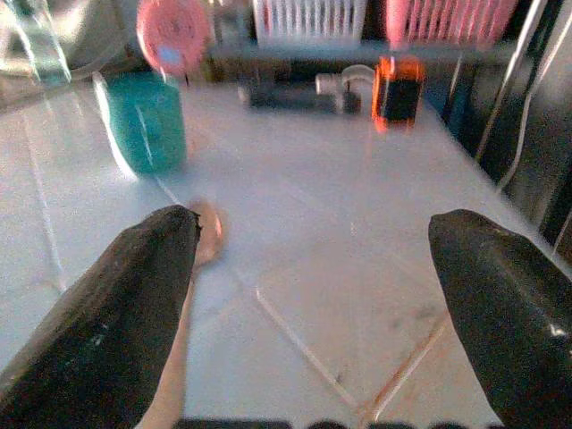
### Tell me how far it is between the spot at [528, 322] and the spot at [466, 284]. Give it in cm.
1.9 cm

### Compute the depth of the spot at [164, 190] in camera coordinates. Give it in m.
0.355 m

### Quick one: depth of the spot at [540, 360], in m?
0.061 m

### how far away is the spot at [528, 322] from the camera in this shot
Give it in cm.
6.4 cm

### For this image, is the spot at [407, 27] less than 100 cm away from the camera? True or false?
True

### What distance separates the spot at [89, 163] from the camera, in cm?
42.0 cm

